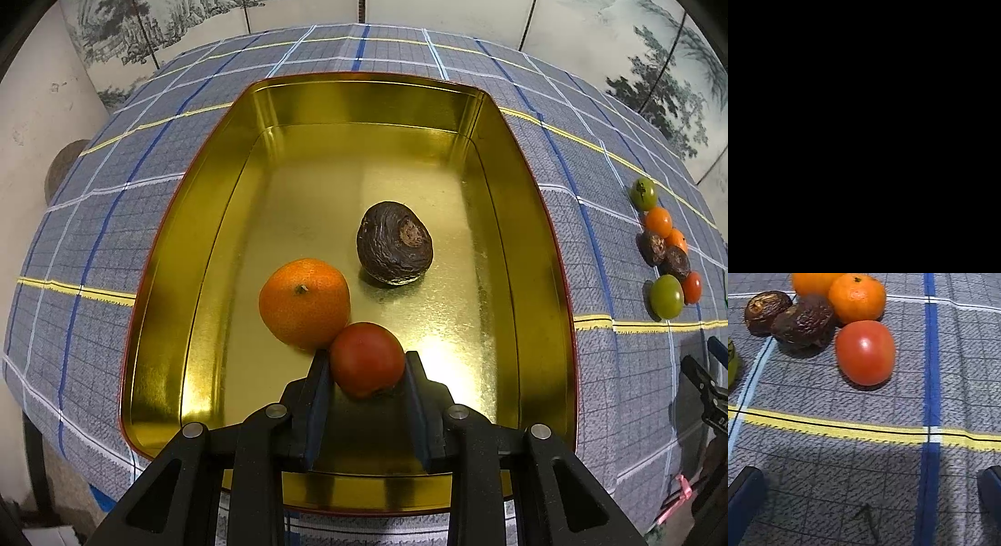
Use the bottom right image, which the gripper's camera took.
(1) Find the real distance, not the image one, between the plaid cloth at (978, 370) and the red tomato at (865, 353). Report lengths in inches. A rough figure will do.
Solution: 3 in
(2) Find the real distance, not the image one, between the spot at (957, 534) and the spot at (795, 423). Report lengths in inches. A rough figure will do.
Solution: 4 in
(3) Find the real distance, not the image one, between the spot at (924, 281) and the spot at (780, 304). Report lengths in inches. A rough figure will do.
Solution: 5 in
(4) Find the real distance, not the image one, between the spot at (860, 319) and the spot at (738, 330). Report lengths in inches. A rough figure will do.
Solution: 4 in
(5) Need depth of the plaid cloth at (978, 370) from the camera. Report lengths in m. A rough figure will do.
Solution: 0.14 m
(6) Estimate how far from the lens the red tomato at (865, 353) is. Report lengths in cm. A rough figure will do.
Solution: 12 cm
